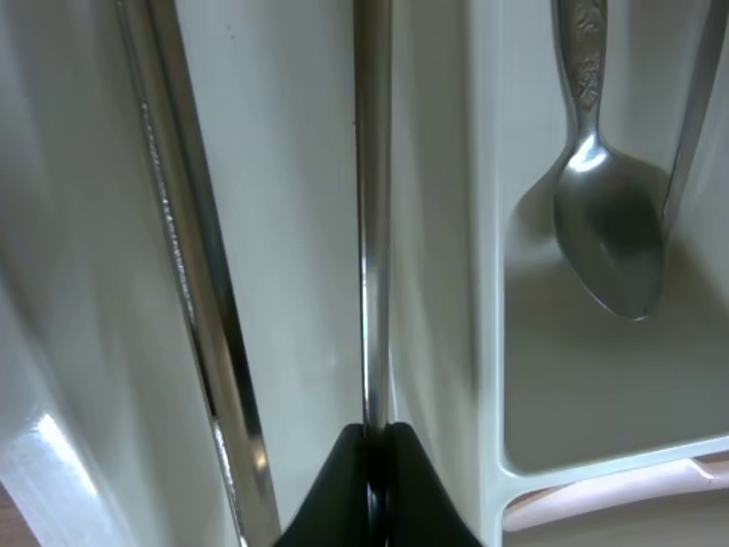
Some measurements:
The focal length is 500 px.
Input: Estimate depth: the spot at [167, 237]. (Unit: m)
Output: Around 0.138 m.
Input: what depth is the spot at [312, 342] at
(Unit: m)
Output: I'd estimate 0.148 m.
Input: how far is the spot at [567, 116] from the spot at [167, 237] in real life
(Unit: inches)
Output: Estimated: 4.4 in.
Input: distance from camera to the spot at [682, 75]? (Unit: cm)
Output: 11.9 cm from the camera.
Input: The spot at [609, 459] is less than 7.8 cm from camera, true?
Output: No
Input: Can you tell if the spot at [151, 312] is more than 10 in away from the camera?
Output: No
